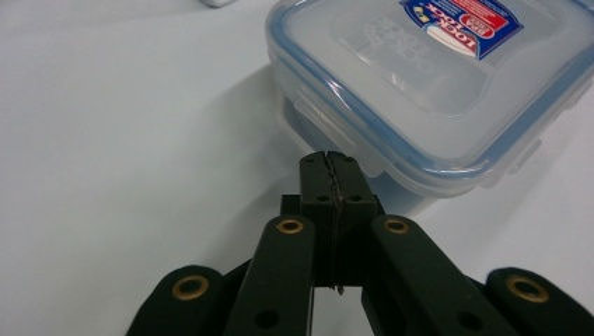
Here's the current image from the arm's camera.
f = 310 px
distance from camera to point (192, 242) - 0.12 m.
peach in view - No.
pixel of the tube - Not visible.
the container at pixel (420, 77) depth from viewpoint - 0.10 m.
